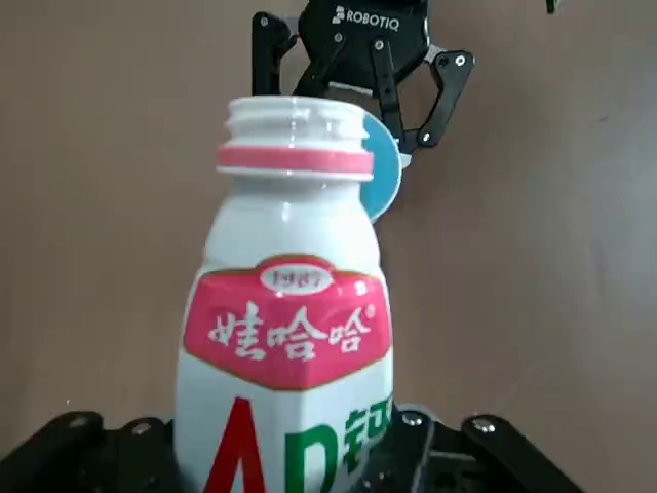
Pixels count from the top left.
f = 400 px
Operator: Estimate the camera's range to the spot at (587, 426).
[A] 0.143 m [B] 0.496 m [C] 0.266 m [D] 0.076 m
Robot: [C] 0.266 m
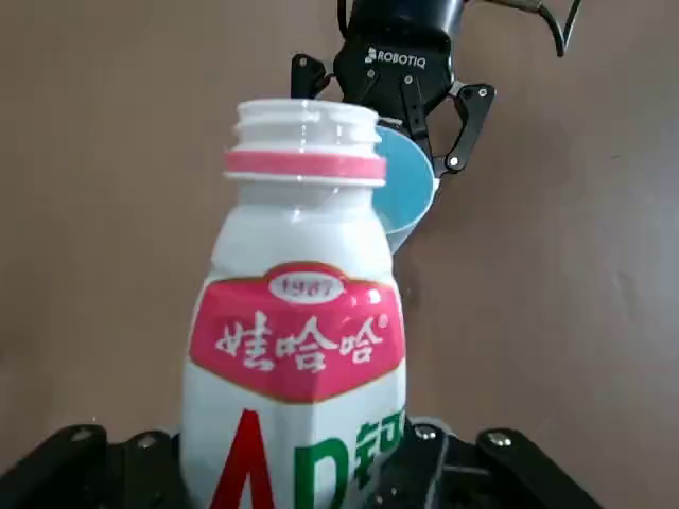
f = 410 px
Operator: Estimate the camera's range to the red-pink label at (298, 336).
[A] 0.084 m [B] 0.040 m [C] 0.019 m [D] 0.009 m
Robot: [A] 0.084 m
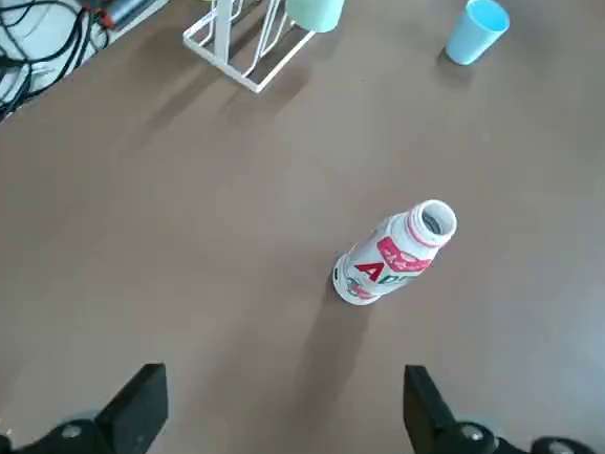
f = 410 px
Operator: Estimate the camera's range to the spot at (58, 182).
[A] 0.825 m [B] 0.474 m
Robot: [B] 0.474 m
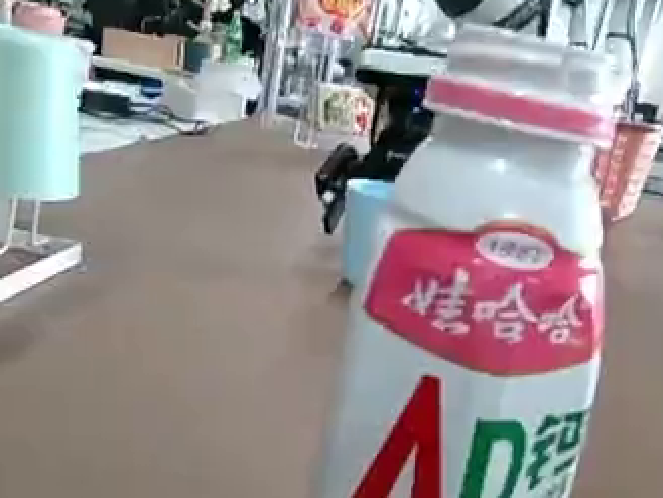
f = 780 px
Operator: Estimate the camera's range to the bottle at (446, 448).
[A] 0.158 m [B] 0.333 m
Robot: [A] 0.158 m
